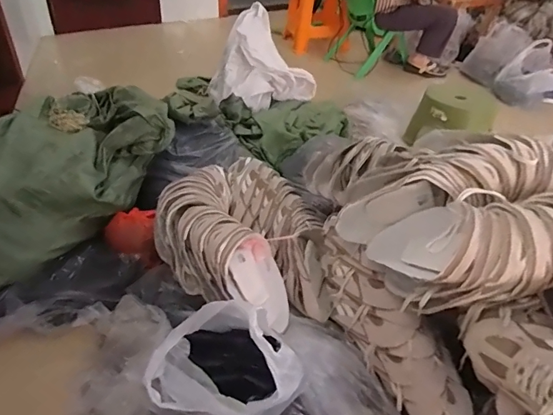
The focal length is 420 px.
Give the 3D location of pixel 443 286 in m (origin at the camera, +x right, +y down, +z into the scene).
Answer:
(0.275, 0.131, 0.778)

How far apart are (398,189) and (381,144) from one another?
22.4 centimetres

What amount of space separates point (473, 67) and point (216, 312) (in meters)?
2.30

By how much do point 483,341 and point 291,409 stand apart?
0.36 m

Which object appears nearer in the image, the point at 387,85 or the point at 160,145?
the point at 160,145

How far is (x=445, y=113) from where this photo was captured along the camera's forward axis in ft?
6.01

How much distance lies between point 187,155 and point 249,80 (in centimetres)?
59.9

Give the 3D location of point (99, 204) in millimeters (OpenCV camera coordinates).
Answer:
(-622, -9, 1392)

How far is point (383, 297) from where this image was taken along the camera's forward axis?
0.91 metres

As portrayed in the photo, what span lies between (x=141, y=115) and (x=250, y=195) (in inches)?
20.51

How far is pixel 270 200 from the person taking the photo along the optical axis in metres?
1.13

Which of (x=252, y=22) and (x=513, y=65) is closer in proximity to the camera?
(x=252, y=22)

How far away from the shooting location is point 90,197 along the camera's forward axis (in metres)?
1.34

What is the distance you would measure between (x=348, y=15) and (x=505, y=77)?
0.93 m

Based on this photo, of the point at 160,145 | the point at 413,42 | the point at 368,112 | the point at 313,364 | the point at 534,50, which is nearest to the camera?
the point at 313,364

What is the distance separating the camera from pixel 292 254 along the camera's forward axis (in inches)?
41.27

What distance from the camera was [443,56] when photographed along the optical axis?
264.5cm

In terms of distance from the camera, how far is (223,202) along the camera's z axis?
1.16m

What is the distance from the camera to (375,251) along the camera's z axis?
924mm

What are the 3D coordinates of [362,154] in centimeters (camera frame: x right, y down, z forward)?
(20.7, -13.5, 109.8)

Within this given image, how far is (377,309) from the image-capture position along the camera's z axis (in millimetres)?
911

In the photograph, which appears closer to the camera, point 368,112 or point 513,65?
point 368,112

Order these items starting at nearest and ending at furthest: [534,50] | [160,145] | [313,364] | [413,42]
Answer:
1. [313,364]
2. [160,145]
3. [534,50]
4. [413,42]
